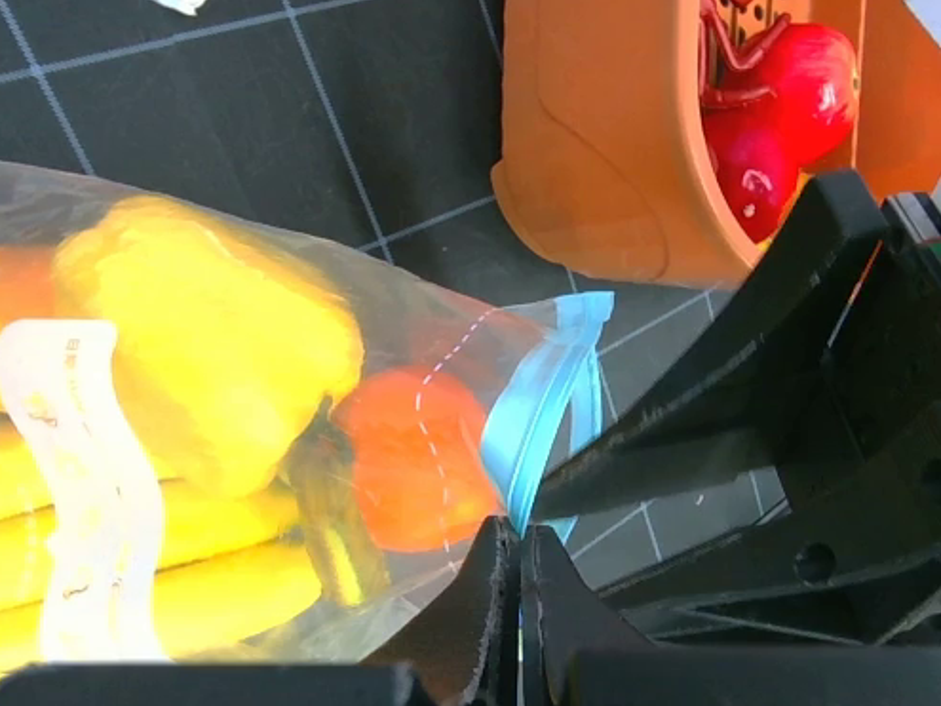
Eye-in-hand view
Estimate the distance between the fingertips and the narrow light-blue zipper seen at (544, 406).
~25 mm
